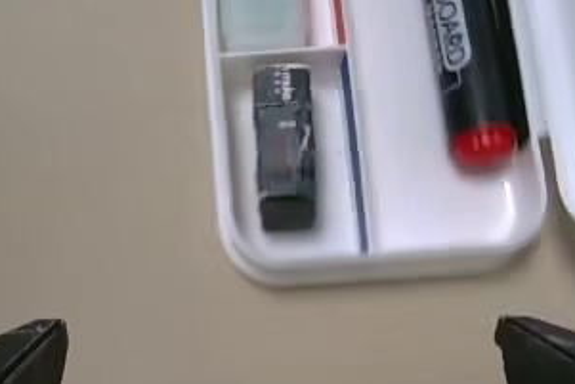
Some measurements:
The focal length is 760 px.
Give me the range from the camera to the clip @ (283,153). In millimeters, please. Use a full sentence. From the viewpoint of this photo, the clip @ (283,153) is 205 mm away.
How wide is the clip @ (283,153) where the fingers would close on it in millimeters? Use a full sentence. The true width of the clip @ (283,153) is 16 mm.
